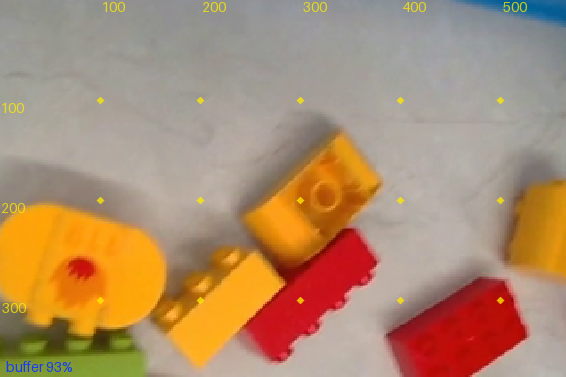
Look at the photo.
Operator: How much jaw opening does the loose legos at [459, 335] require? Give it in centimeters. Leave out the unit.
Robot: 3.6
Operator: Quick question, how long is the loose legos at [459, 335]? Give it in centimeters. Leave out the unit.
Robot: 6.6
